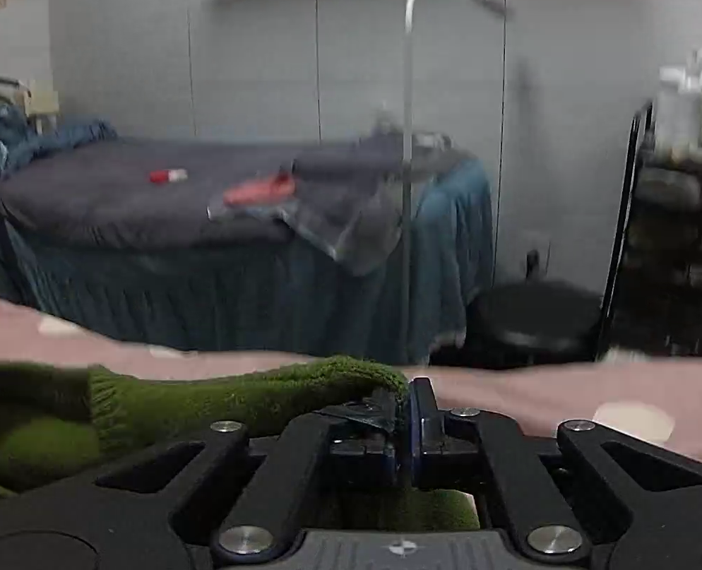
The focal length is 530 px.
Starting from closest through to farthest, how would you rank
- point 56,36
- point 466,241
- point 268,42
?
point 466,241 < point 268,42 < point 56,36

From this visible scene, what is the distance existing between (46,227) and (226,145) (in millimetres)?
691

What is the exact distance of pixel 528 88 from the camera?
123.5cm

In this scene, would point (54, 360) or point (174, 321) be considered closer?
point (54, 360)

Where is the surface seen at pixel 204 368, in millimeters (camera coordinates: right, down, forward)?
(-154, 87, 530)

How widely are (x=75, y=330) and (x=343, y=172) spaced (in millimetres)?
545

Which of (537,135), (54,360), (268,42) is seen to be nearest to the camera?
(54,360)

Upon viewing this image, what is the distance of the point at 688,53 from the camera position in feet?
3.227

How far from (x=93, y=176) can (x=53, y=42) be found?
4.455 feet

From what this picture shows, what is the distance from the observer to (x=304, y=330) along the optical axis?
95.5 centimetres

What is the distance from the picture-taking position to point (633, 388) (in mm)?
369

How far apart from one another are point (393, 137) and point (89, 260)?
0.804 meters

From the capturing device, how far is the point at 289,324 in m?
0.945

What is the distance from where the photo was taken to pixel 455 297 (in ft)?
3.282

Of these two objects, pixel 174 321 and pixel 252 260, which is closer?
pixel 252 260

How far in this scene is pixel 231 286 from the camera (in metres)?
0.975

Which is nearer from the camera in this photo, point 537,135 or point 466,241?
point 466,241

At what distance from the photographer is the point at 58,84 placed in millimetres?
2226

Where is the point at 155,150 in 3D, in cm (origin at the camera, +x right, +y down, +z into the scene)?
(-70.9, -46.8, 173.7)

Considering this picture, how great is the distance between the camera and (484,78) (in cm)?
128.3

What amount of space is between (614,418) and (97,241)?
1.147 meters

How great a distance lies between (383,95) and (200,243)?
771 mm

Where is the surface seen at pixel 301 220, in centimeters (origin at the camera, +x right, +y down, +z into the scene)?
(-8.1, -10.5, 85.6)
